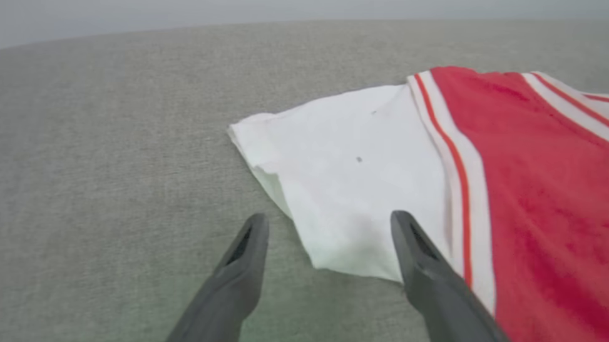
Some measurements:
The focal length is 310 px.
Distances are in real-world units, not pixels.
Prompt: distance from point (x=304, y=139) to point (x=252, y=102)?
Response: 52 mm.

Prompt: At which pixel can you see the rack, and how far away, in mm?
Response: Not in the image.

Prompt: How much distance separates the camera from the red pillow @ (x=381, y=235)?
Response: Not in view.

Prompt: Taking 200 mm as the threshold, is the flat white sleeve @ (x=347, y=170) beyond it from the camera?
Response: No.

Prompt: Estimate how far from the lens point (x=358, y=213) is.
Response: 149 mm.

